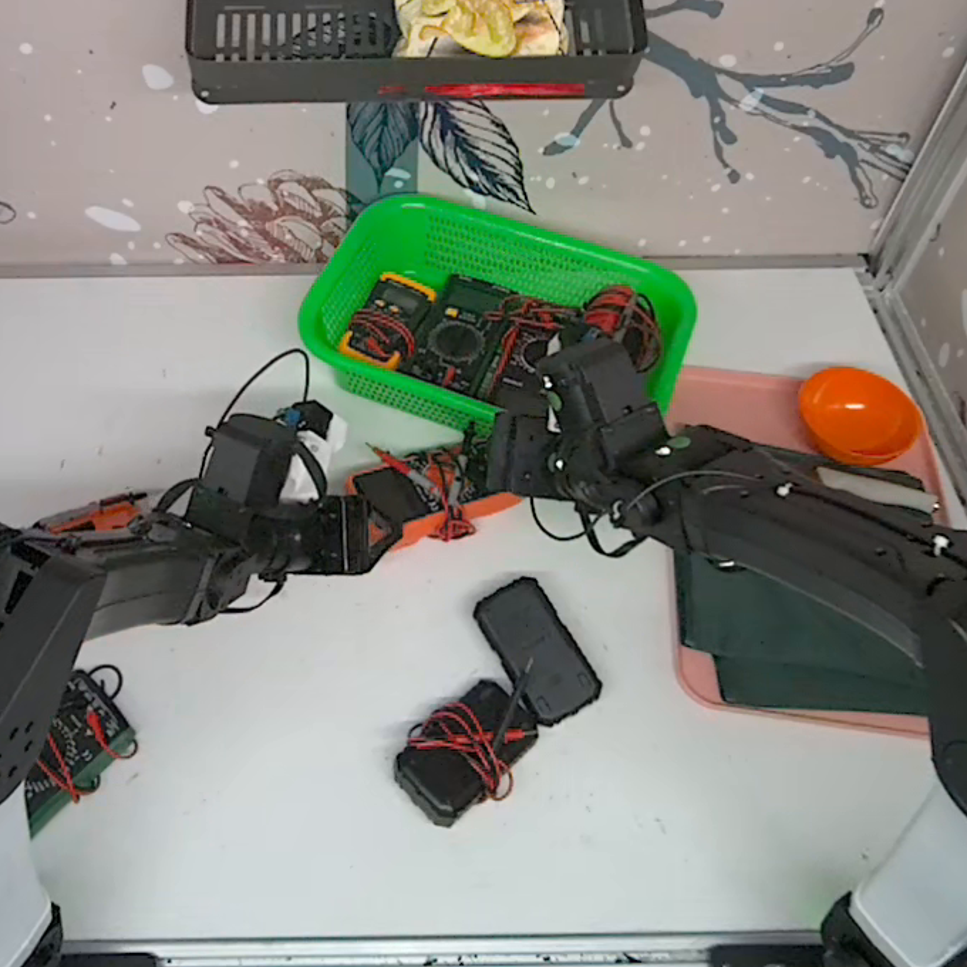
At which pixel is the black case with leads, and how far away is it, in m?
(462, 752), 0.820 m
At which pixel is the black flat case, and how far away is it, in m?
(541, 653), 0.887 m
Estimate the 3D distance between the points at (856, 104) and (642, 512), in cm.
70.5
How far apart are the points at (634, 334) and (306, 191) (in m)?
0.409
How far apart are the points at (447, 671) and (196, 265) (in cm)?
59.4
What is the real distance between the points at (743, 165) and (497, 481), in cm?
57.9
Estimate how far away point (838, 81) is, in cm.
113.1
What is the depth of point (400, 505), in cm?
98.3
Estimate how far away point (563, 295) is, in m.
1.154
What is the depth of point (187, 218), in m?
1.231
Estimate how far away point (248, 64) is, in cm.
94.5
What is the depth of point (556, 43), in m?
0.891
